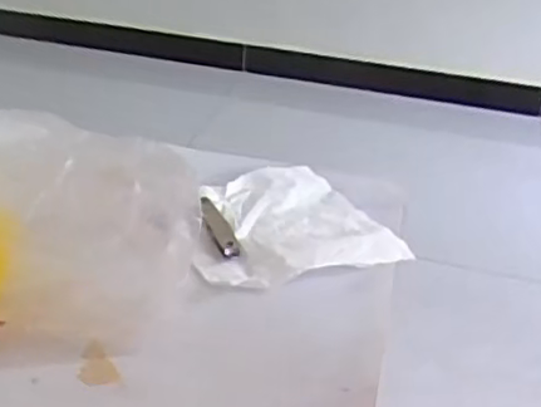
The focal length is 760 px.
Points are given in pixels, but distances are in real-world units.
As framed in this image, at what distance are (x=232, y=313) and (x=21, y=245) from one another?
5.31 inches

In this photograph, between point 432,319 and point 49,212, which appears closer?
point 49,212

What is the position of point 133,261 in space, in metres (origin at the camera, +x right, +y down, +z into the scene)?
(-0.078, 0.033, 0.424)

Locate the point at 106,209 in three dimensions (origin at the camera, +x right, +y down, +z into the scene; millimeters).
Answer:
(-92, 3, 418)

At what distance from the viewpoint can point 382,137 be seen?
4.599 feet

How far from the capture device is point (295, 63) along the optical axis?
53.42 inches

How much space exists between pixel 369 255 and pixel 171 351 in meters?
0.161

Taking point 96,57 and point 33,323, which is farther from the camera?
point 96,57

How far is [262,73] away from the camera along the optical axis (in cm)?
141.1

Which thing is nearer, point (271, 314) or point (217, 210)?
point (271, 314)

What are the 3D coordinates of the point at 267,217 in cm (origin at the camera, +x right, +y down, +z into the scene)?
(-0.2, 1.1, 55.1)

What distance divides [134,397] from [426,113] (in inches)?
42.13

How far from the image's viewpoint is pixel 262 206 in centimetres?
55.6

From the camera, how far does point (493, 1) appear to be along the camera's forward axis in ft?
3.677

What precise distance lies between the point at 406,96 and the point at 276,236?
89.8cm

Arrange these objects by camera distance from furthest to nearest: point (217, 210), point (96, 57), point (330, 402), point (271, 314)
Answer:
1. point (96, 57)
2. point (217, 210)
3. point (271, 314)
4. point (330, 402)

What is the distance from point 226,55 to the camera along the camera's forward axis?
1352mm

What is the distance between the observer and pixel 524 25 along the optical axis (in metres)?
1.173

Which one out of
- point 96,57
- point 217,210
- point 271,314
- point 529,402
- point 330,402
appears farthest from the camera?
point 96,57

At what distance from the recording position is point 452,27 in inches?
46.91

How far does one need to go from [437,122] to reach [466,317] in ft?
1.378

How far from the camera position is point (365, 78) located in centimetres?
134.5

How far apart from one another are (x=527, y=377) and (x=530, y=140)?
1.591ft
